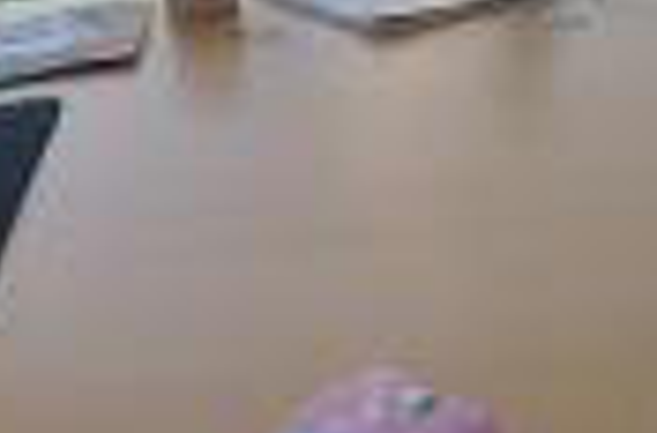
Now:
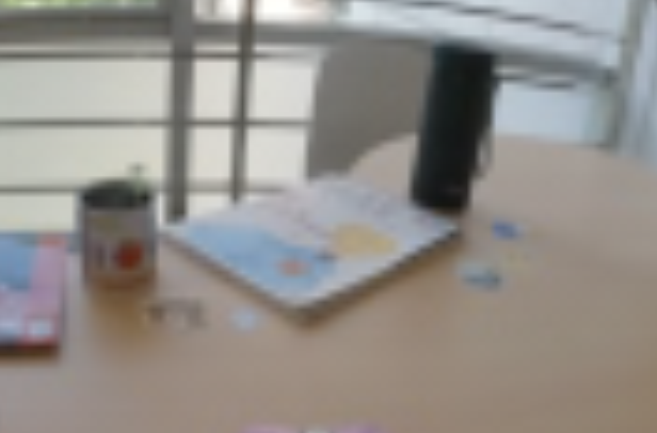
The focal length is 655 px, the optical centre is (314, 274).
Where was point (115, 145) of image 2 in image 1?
out of view
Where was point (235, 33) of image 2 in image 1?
out of view
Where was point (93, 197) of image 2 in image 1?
out of view
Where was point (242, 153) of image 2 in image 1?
out of view
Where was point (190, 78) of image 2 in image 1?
out of view
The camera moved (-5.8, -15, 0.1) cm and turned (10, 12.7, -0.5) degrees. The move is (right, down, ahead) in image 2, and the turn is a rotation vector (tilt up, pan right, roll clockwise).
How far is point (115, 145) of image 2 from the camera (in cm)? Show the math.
Match in image 1: out of view, so can't triangulate
Depth by eye ≈ 189.0 cm
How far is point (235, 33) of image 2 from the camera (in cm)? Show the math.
Match in image 1: out of view, so can't triangulate
Depth by eye ≈ 180.4 cm
